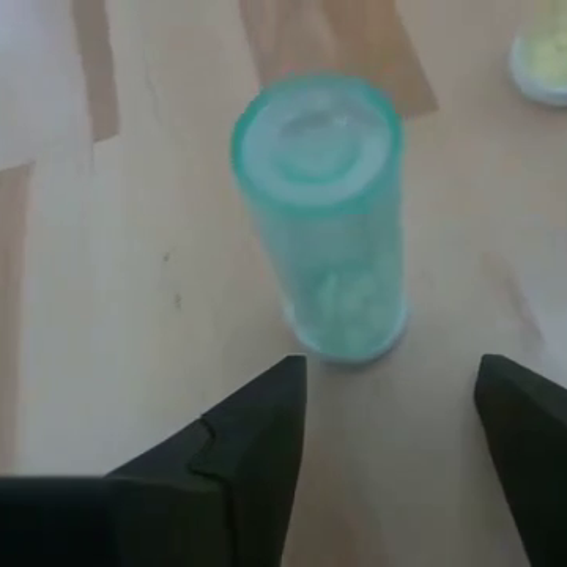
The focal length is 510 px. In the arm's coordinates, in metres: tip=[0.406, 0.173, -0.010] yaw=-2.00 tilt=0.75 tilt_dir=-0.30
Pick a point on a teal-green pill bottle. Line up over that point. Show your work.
Teal-green pill bottle: pixel (318, 136)
Going straight down, the gripper lands at: (396, 378)
Offset right in the image ≈ -0.007 m
Offset up in the image ≈ 0.018 m
Image right, in the arm's axes = (cos(yaw), sin(yaw)) = (cos(-2.00), sin(-2.00)) = (-0.416, -0.909)
Image up, in the arm's axes = (-sin(yaw), cos(yaw)) = (0.909, -0.416)
Move = offset right * image right + offset up * image up = -0.007 * (-0.416, -0.909) + 0.018 * (0.909, -0.416) = (0.019, -0.001) m
Goal = tip + move = (0.406, 0.173) + (0.019, -0.001) = (0.425, 0.172) m
Distance to move = sqrt(0.019^2 + (-0.001)^2) = 0.019 m
Lined up already (within 0.02 m)? 0.019 < 0.02, so yes
